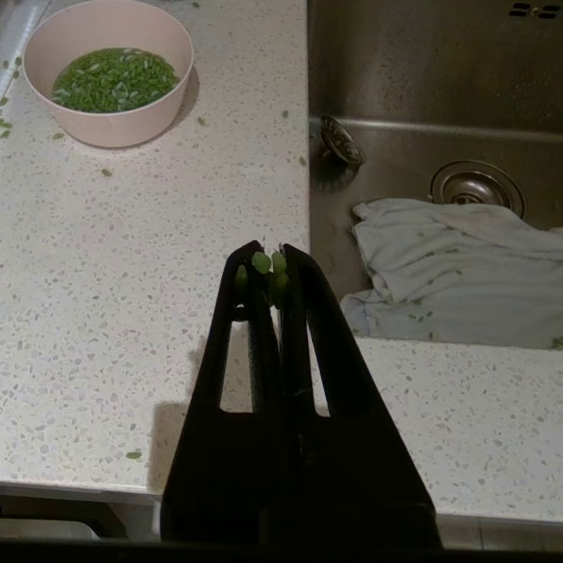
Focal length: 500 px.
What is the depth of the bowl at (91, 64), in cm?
37.7
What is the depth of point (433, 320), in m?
0.55
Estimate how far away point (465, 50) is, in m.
0.58
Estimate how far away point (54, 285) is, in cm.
33.8
